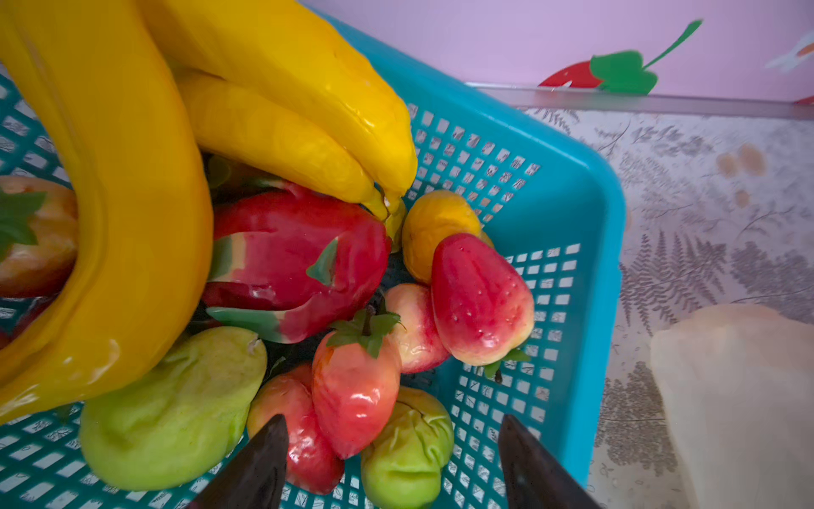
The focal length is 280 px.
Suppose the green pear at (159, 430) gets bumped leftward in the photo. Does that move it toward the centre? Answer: No.
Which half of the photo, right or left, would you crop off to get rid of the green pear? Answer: Left.
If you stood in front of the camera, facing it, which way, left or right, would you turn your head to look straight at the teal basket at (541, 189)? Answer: Left.
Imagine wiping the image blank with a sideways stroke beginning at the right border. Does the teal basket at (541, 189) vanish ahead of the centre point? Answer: Yes.
